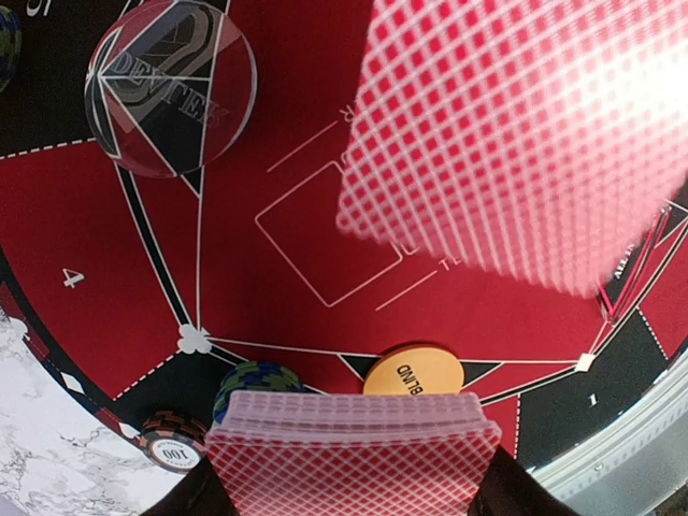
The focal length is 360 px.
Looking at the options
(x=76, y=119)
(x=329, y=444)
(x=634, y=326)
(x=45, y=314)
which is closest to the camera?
(x=329, y=444)

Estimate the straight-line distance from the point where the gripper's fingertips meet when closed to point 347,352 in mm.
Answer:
62

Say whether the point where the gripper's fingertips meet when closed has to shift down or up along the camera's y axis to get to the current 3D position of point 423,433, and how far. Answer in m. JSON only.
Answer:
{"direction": "up", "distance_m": 0.019}

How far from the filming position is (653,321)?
6.74 inches

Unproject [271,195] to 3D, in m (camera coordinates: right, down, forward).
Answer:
(-0.027, -0.024, 0.122)

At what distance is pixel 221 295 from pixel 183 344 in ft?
0.108

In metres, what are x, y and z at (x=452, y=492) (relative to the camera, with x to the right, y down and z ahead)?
(0.021, 0.047, 0.063)

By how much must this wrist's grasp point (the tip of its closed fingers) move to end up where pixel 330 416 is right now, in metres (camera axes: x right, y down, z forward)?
(-0.005, -0.020, -0.018)

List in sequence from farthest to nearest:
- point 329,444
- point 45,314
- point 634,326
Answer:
point 634,326
point 45,314
point 329,444

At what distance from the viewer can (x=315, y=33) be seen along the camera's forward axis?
101 millimetres

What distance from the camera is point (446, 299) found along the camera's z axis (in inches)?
5.77

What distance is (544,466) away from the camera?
22.2 centimetres

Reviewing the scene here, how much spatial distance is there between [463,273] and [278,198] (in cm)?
7.8

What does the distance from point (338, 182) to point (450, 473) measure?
9.5 centimetres

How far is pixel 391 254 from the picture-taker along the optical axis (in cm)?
13.6

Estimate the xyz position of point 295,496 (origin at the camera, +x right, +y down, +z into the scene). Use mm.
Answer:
(-12, 51, 69)

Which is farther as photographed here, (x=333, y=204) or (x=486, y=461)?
(x=333, y=204)

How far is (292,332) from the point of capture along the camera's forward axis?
14.6 centimetres

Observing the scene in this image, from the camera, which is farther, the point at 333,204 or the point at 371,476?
the point at 333,204

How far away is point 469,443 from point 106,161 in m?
0.143

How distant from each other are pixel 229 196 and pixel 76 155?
0.065 metres

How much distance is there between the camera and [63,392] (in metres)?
0.154

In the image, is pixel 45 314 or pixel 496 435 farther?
pixel 45 314

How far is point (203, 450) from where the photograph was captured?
0.510ft

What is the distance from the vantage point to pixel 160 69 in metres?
0.094

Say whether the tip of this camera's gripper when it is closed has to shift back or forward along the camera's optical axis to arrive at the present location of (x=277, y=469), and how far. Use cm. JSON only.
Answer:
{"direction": "back", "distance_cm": 2.6}

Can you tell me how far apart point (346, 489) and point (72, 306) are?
0.471 feet
